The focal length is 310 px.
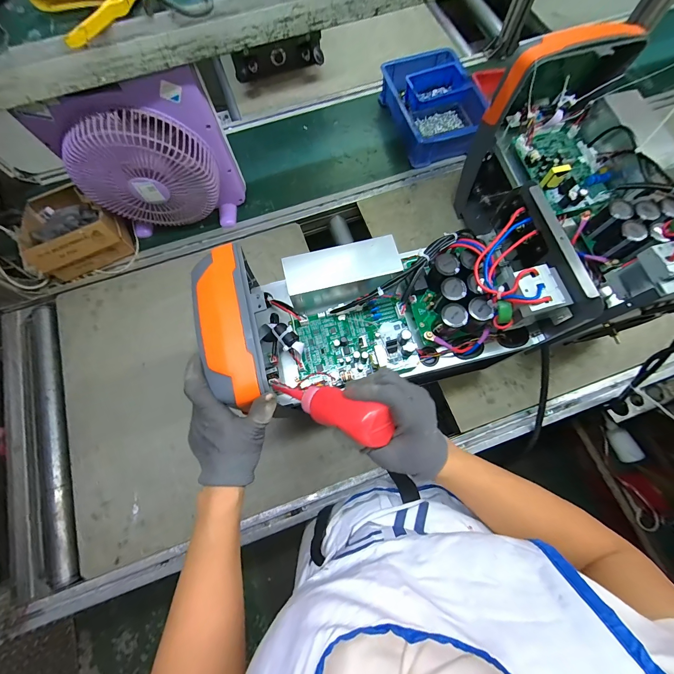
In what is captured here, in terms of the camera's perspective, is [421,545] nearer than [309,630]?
No

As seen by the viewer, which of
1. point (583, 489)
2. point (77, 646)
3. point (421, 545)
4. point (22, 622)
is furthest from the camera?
point (583, 489)

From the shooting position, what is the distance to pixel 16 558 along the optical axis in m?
0.588

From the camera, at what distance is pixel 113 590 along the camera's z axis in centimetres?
54.3

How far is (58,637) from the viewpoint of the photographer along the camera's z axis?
1.155 m

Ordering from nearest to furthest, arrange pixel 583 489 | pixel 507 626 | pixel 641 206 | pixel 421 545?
pixel 507 626
pixel 421 545
pixel 641 206
pixel 583 489

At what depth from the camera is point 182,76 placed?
1.596ft

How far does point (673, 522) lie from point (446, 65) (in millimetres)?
1443

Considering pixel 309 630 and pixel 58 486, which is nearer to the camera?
pixel 309 630

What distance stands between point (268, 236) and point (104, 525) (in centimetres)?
68.2

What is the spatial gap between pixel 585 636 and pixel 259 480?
21.54 inches

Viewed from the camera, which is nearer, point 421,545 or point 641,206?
point 421,545

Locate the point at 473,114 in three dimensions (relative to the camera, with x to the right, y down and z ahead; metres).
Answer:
(0.341, -0.557, 0.767)

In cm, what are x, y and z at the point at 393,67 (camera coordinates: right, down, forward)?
(15.0, -71.3, 81.1)

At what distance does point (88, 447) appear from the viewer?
613 millimetres

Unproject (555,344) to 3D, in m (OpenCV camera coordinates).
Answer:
(0.439, 0.016, 0.618)

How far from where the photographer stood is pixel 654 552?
93.4 cm

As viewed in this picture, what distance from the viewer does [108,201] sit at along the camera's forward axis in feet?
2.026

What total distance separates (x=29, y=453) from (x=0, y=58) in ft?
2.260

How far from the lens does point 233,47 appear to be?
1.480ft

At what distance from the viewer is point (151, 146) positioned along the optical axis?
20.65 inches

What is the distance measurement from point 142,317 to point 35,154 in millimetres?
614

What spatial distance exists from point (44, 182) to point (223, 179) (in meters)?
0.573
